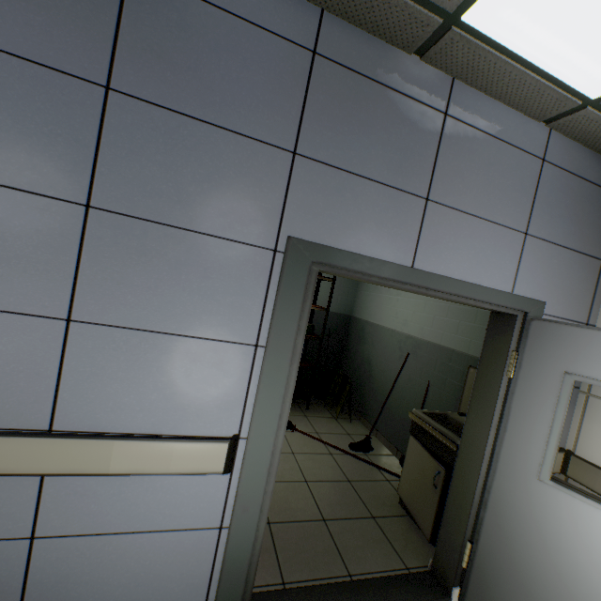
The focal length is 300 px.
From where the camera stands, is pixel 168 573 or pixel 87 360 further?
pixel 168 573

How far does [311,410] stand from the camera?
16.2ft

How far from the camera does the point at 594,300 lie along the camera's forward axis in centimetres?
226

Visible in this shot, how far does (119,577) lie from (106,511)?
36 centimetres

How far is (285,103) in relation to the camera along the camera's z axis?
1446mm

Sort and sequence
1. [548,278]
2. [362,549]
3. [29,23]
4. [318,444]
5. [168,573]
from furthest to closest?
[318,444]
[362,549]
[548,278]
[168,573]
[29,23]

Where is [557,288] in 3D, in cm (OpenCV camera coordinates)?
(182, -8, 213)

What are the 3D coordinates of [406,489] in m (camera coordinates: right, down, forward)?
(1.03, 1.84, 2.92)

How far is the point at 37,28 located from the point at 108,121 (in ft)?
1.24

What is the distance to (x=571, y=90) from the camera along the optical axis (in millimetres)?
1645

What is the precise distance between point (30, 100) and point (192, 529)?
2.04 meters

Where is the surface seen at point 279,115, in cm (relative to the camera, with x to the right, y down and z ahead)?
(-10, -89, 144)

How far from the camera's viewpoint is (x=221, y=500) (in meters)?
1.56

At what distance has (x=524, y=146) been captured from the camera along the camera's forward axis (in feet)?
6.26

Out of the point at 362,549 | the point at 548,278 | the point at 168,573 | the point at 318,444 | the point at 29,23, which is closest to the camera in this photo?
the point at 29,23

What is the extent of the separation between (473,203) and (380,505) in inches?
113

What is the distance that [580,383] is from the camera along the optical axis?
2.31 metres

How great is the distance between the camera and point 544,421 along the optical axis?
6.01 feet

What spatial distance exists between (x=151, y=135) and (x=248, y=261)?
0.67 meters

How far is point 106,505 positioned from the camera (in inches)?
55.0

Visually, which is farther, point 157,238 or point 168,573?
point 168,573

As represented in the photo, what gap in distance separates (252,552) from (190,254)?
1599mm
